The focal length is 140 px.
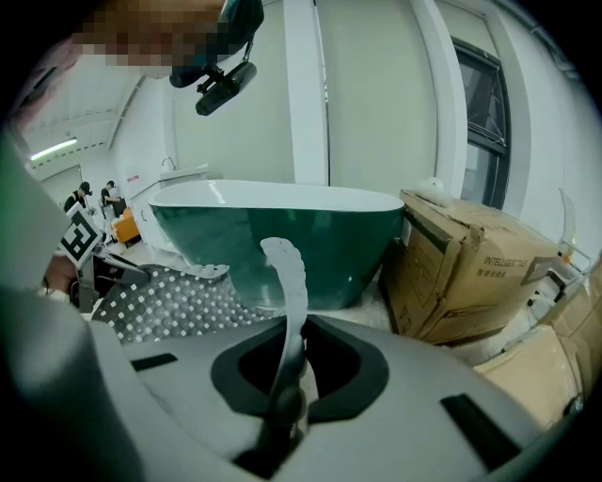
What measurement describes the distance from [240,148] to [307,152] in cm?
69.2

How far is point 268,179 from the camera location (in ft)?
3.818

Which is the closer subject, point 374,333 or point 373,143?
point 374,333

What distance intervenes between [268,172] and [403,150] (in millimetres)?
1074

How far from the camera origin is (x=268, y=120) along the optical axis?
3.014 feet

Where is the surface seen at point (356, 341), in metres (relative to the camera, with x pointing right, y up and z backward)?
(0.028, -0.050, -0.064)

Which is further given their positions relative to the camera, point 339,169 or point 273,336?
point 339,169

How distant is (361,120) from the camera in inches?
29.65

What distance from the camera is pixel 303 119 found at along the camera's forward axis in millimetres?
752

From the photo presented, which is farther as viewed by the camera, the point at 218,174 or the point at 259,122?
the point at 218,174

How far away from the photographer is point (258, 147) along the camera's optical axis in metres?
1.048

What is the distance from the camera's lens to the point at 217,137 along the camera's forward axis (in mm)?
1080

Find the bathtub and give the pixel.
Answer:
(318, 233)

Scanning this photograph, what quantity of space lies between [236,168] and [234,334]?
1.491 meters

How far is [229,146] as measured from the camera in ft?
3.601

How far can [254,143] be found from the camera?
3.403ft

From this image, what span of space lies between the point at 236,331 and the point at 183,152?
2169 mm

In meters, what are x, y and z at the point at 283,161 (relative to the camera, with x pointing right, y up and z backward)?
(-0.157, 0.683, -1.057)
